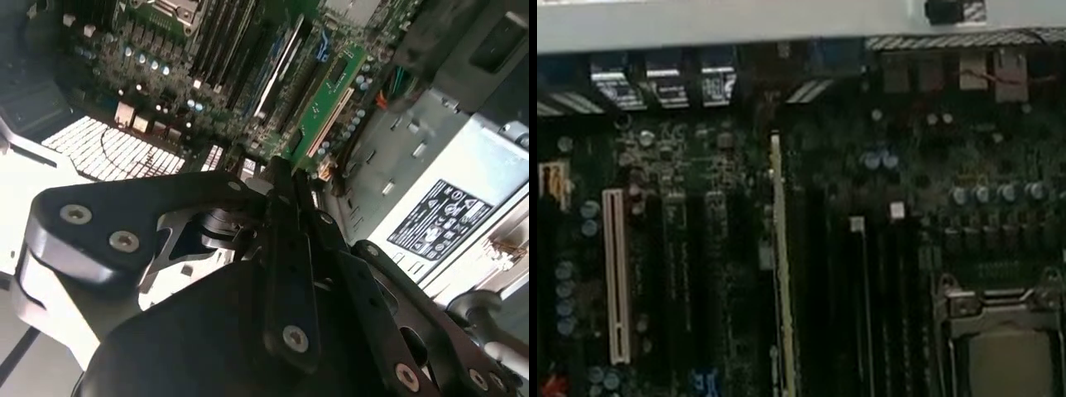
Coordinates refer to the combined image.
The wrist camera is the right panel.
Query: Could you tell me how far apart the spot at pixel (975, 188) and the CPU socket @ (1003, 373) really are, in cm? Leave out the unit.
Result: 9.6
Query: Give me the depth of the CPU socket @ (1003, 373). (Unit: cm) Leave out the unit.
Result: 39.2
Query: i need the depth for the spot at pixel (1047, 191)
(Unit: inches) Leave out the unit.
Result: 15.8
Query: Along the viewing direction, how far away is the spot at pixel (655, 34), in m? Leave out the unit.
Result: 0.226
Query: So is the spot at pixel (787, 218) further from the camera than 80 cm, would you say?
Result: no
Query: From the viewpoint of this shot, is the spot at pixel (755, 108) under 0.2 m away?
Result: no
